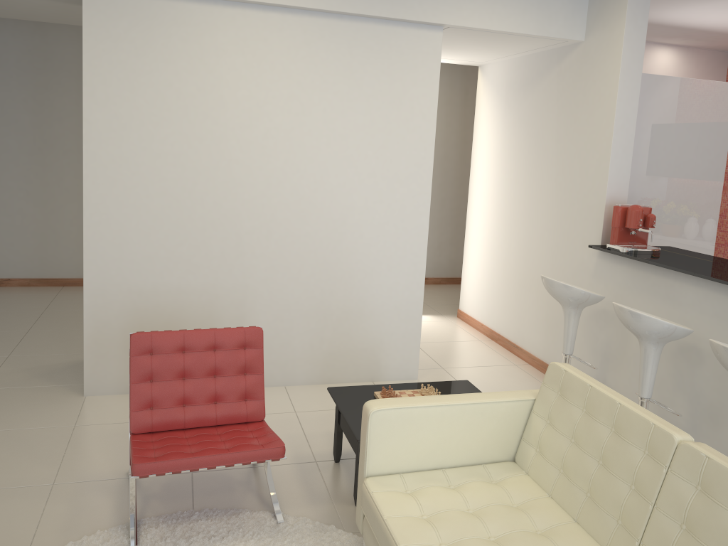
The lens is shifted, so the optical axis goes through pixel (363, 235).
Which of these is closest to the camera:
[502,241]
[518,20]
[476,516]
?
[476,516]

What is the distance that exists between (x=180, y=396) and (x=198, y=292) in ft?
4.33

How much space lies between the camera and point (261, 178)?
4.51m

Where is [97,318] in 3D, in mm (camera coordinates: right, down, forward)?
(-1842, 568, 4342)

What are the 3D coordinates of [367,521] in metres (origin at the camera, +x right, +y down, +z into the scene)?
(0.01, 1.20, 2.64)

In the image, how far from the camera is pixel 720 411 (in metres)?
3.66

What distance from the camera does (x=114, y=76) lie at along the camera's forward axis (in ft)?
13.6

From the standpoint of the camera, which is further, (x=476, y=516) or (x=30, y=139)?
(x=30, y=139)

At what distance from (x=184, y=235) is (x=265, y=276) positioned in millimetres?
649

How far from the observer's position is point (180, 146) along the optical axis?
432 centimetres

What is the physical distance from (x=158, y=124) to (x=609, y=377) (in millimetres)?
3666

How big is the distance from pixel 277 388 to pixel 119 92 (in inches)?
93.6

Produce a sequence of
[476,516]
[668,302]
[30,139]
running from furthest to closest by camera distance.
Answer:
[30,139]
[668,302]
[476,516]

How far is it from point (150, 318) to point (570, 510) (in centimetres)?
308

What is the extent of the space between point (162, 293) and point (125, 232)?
1.64 ft

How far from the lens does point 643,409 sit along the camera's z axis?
93.2 inches

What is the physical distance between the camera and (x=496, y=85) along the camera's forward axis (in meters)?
6.33

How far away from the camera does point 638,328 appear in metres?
3.58

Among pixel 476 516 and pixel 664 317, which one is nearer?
pixel 476 516

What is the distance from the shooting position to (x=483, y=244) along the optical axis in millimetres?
6555

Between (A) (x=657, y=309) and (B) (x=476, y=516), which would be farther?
(A) (x=657, y=309)

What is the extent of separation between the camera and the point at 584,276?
193 inches

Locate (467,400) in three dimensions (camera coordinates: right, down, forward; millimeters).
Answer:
(460, 733, 2799)
